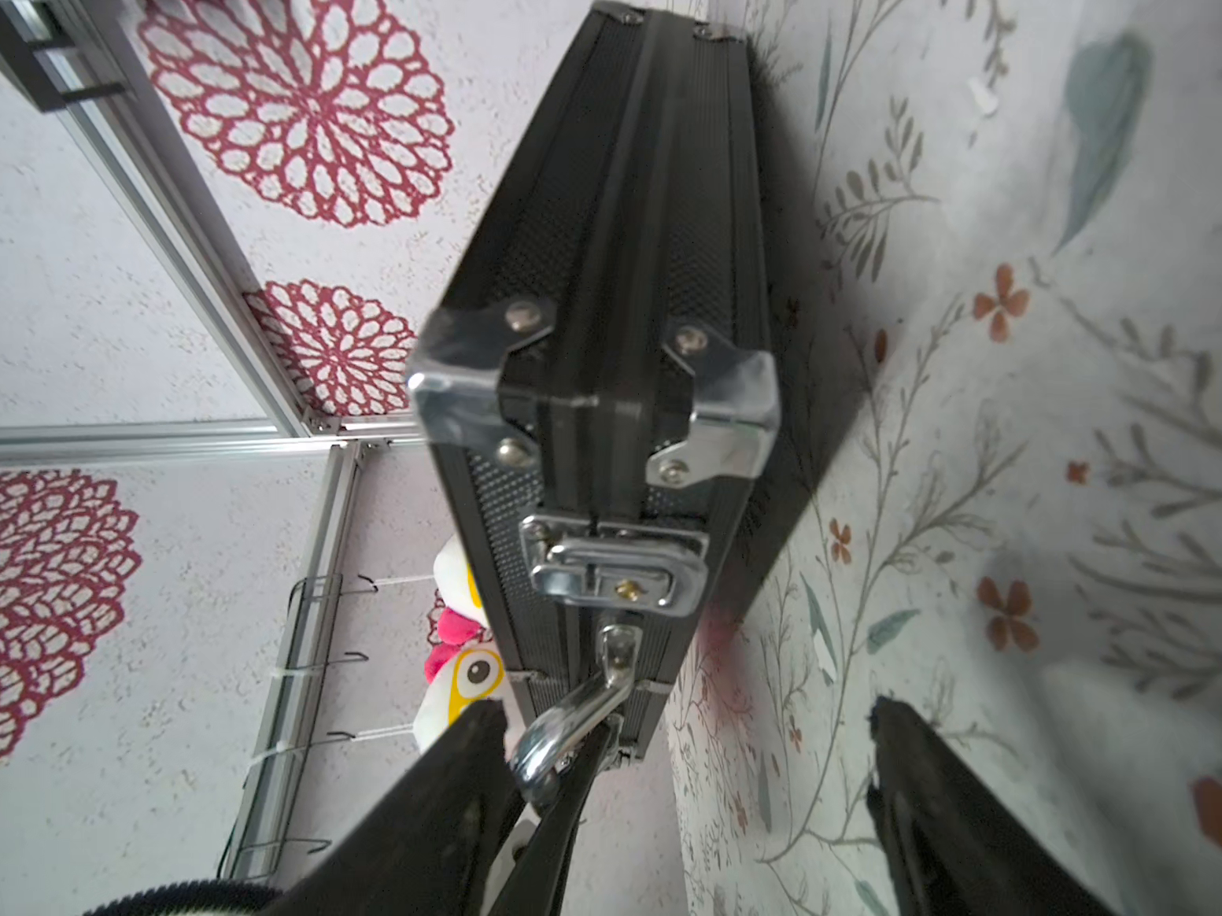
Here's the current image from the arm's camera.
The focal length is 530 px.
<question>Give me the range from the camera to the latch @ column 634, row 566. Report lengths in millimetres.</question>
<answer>123 mm.</answer>
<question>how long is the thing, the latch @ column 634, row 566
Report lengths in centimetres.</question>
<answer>4.3 cm.</answer>
